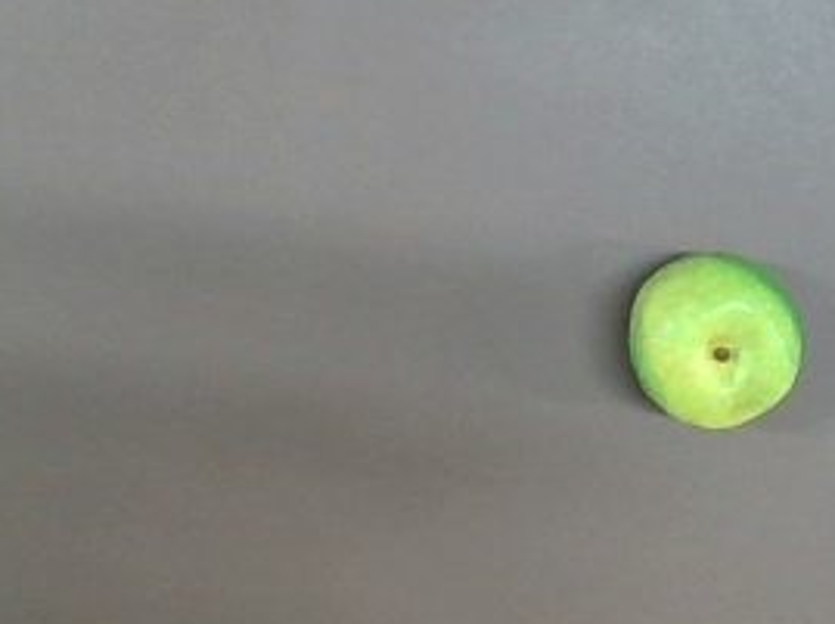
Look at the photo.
Query: Hey, can you tell me if the small round bright-green apple is wider than 39 mm?
Result: yes
Query: Say right or left: which way should the small round bright-green apple move to be centred horizontally in this photo?
Result: left
